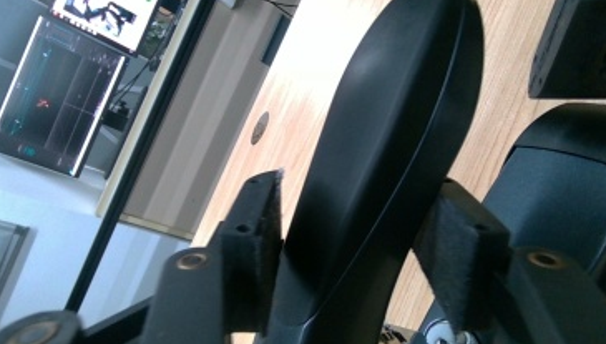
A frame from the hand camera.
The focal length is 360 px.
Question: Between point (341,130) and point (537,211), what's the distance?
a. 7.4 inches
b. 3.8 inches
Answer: b. 3.8 inches

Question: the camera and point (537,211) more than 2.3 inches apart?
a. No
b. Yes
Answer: b. Yes

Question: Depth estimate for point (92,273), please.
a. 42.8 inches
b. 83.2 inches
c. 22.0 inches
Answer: a. 42.8 inches

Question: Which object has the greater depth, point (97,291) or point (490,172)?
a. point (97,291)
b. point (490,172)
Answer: a. point (97,291)

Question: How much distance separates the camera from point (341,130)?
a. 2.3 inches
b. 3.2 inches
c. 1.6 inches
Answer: b. 3.2 inches

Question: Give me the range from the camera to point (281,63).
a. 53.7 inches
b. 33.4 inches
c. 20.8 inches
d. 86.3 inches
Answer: c. 20.8 inches

